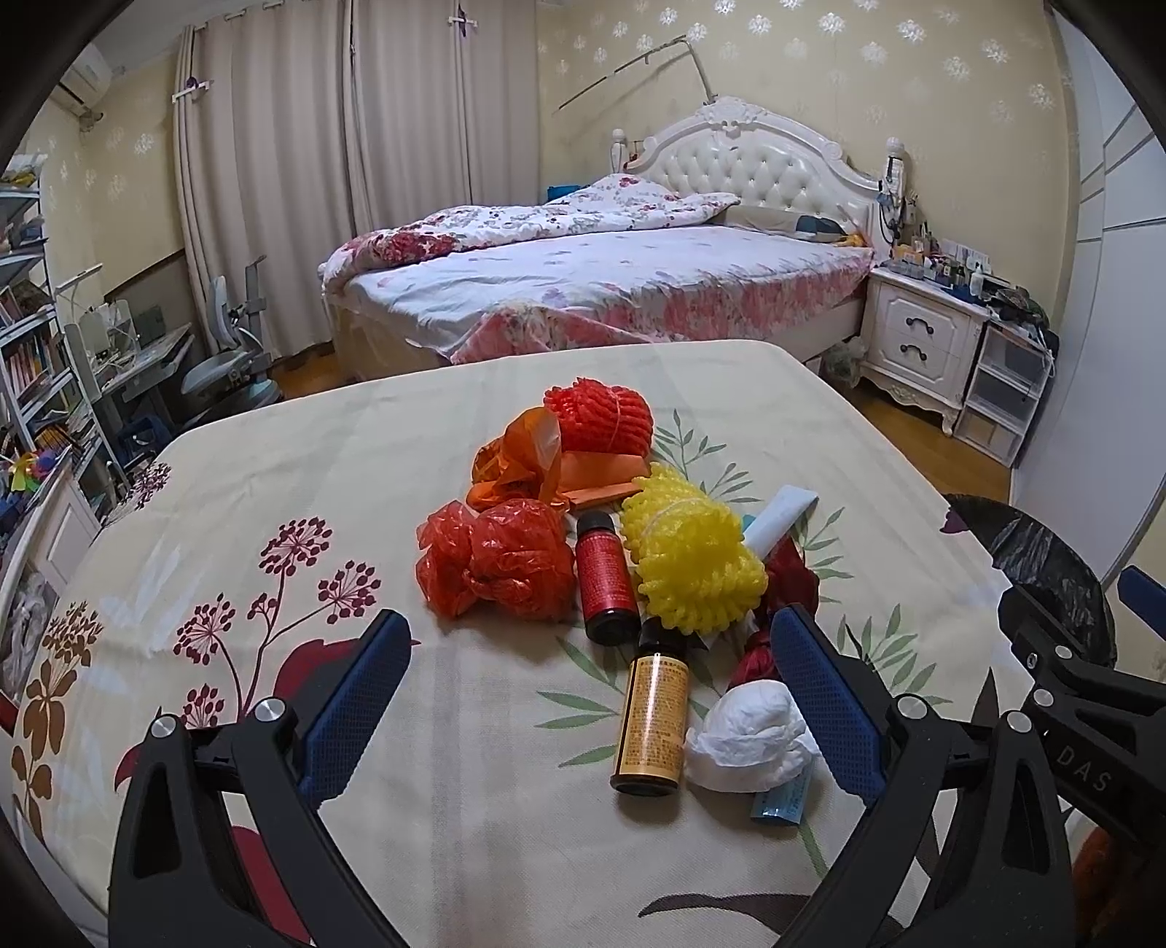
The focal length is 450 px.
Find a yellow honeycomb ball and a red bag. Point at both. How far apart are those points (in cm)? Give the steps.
Yellow honeycomb ball: at (702, 580), depth ≈ 16.5 cm
Red bag: at (508, 554), depth ≈ 18.3 cm
Difference in the image plane ≈ 7.7 cm
Depth difference = 18.3 − 16.5 = 1.8 cm
Total distance = √(difference in the image plane² + depth difference²) = √(7.7² + 1.8²) = 7.9 cm
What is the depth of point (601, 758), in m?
0.149
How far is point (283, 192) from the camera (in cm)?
170.6
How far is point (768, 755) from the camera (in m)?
0.113
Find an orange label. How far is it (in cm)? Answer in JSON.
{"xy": [654, 709], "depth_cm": 14.4}
